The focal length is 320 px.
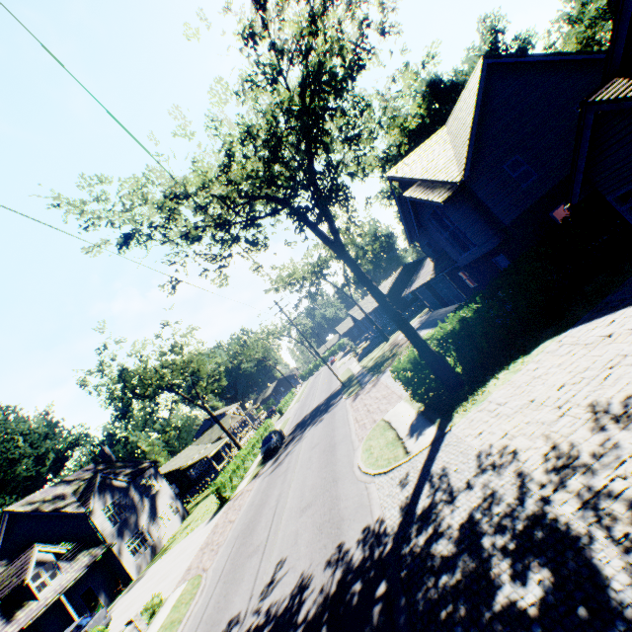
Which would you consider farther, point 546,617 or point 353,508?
point 353,508

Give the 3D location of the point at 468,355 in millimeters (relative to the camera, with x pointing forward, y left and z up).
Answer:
(12961, -6258, -1600)

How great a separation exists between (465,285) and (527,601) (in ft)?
76.7

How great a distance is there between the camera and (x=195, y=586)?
14539 mm

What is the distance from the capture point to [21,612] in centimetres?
1939

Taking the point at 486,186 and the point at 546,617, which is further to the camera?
the point at 486,186

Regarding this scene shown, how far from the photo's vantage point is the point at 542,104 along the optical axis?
1728 cm

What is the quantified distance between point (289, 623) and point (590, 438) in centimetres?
815

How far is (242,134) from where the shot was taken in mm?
13406

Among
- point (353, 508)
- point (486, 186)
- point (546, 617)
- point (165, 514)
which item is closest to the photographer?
point (546, 617)

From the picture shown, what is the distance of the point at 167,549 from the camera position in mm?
26906

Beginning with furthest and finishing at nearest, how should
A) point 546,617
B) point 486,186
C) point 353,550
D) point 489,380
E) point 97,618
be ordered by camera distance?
point 97,618 → point 486,186 → point 489,380 → point 353,550 → point 546,617

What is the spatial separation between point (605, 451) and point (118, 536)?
115 feet

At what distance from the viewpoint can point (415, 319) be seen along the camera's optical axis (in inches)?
1613

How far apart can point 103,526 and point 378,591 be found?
3020 centimetres

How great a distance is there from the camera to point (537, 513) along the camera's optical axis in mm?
5668

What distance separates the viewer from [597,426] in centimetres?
637

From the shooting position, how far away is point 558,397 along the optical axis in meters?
7.97

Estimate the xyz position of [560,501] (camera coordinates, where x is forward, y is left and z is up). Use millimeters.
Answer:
(5570, -4308, -3264)

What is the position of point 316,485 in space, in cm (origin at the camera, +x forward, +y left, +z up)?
(1477, -2, -792)

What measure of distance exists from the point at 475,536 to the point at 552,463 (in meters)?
2.14

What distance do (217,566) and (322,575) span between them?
9.25 meters

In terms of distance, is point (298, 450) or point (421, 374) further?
point (298, 450)
